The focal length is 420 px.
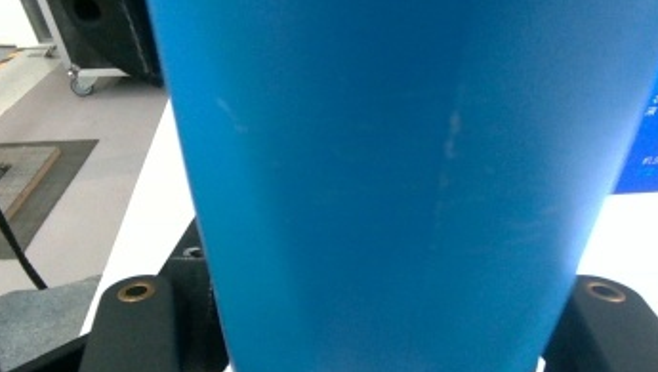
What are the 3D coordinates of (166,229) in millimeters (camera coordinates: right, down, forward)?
(-102, 28, 254)

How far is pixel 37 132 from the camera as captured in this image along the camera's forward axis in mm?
1565

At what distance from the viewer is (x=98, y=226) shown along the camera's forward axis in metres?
1.158

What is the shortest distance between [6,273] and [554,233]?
1290 mm

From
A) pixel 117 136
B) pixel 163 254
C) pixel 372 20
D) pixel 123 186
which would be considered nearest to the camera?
pixel 372 20

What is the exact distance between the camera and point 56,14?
1.629 meters

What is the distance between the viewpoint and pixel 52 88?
1.882 meters

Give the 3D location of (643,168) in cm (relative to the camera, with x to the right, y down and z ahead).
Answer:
(19.5, -1.1, 26.8)

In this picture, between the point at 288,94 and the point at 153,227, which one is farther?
the point at 153,227

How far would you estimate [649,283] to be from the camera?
0.224 metres

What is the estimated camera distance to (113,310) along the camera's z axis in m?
0.067

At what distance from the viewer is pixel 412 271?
0.162 ft

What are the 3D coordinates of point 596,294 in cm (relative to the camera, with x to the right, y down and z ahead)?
(4.8, 2.0, 7.6)

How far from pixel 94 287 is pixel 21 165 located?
1369 millimetres

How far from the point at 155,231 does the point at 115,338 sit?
20.6 cm

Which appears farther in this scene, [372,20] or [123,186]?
[123,186]

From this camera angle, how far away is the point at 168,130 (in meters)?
0.347

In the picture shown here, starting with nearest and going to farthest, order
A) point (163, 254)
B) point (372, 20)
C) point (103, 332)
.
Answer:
point (372, 20)
point (103, 332)
point (163, 254)

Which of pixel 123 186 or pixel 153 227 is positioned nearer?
pixel 153 227

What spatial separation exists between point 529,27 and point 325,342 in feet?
0.144

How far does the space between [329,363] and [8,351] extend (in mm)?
319

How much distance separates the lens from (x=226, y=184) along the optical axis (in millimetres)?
47
